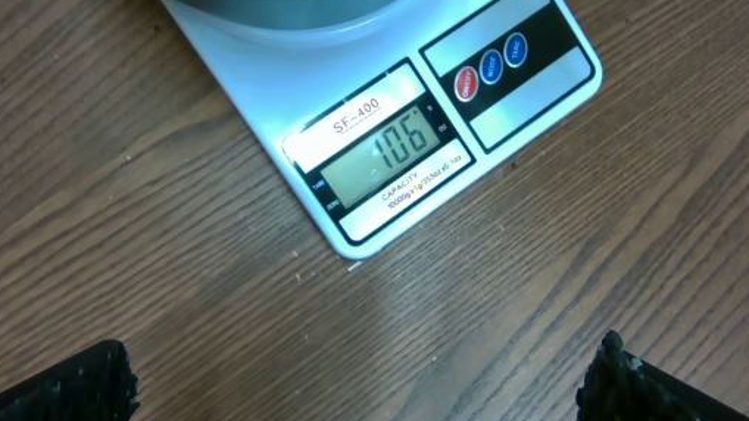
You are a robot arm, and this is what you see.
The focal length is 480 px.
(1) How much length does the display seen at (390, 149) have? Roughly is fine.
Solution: I'd put the display seen at (390, 149) at 0.05 meters.
